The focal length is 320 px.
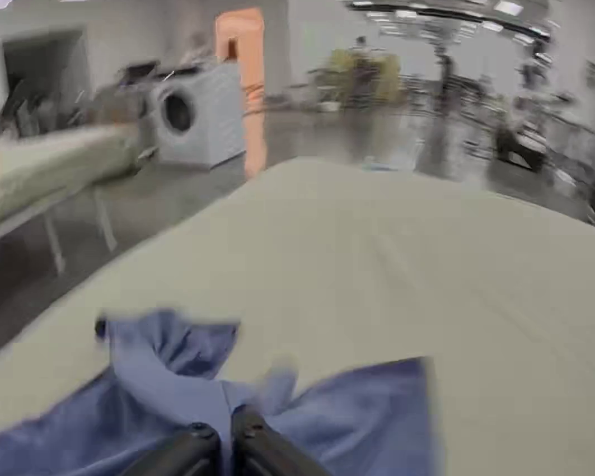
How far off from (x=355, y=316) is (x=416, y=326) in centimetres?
8.8

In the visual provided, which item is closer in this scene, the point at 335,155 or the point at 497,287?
the point at 497,287

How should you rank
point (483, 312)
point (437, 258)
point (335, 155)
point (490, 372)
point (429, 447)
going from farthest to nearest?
point (335, 155) → point (437, 258) → point (483, 312) → point (490, 372) → point (429, 447)

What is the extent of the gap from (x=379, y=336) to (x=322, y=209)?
1.449 feet

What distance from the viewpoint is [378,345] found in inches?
15.05

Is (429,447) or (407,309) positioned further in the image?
(407,309)

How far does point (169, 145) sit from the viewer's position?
2.52 m

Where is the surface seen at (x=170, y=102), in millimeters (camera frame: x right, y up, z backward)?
(-1019, 1185, -2420)

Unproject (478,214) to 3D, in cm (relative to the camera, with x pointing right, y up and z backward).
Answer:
(49.3, 7.3, -79.0)

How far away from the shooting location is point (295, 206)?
0.80m

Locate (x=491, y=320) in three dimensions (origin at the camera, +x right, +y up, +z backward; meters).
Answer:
(0.299, -0.111, -0.421)

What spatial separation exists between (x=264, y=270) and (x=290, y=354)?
19.7 cm

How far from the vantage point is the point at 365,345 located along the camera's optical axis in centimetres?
38.1

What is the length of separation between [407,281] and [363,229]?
199mm

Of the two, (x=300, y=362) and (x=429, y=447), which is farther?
(x=300, y=362)

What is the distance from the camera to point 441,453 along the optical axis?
0.801ft

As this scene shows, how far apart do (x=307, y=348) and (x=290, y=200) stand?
0.53m

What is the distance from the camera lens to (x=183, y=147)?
2483 millimetres

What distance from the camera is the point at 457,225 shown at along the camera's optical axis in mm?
717

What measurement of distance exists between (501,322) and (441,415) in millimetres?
212

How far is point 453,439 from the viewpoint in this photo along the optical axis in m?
0.26

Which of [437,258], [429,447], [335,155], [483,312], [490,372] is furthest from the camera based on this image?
[335,155]

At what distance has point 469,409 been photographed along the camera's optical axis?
0.948ft
